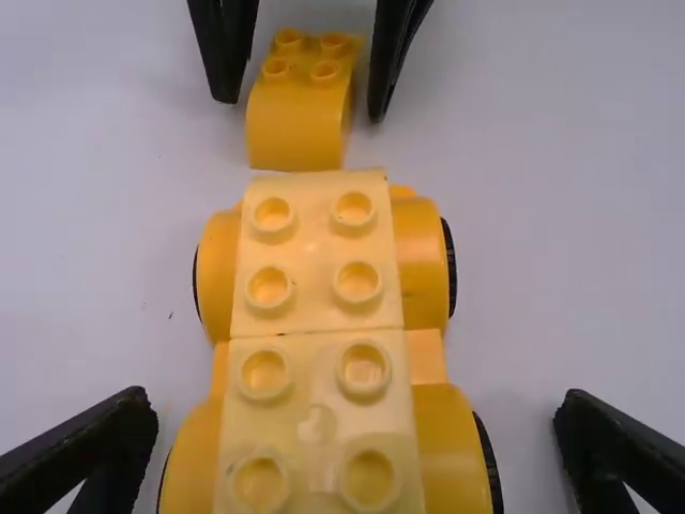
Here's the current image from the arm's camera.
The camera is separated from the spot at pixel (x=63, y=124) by 0.162 m.
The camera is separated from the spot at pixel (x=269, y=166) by 0.145 m.
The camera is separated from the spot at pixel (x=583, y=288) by 0.118 m.
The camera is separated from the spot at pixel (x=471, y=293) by 0.119 m.
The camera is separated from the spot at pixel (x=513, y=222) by 0.130 m.
